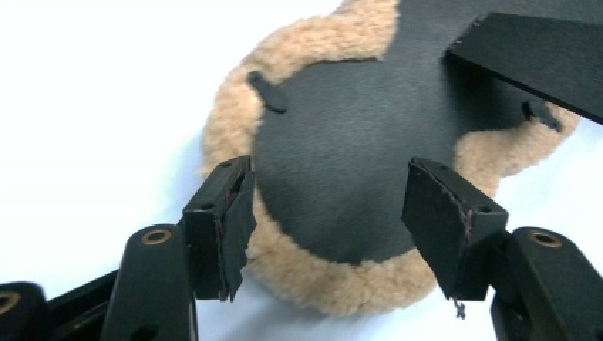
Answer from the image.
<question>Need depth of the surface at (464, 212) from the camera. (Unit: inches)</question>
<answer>2.8in.</answer>
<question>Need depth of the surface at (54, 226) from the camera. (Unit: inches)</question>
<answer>5.6in.</answer>
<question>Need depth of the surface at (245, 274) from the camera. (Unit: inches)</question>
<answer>5.6in.</answer>
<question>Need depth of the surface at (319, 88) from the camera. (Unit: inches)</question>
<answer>6.3in.</answer>
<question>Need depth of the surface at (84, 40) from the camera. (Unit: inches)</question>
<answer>8.5in.</answer>
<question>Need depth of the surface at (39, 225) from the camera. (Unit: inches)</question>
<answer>5.6in.</answer>
